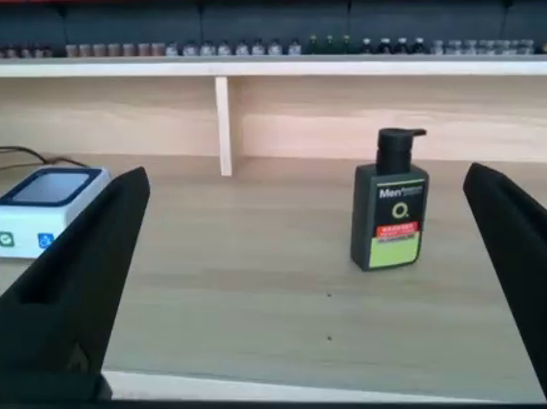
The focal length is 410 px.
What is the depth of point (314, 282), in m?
0.350
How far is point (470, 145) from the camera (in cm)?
63.0
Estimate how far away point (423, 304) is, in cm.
32.0
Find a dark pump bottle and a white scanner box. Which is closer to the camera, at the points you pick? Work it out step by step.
Dark pump bottle: at (391, 205), depth ≈ 35.7 cm
White scanner box: at (44, 205), depth ≈ 39.4 cm
Depths: 35.7 < 39.4
Closer: dark pump bottle
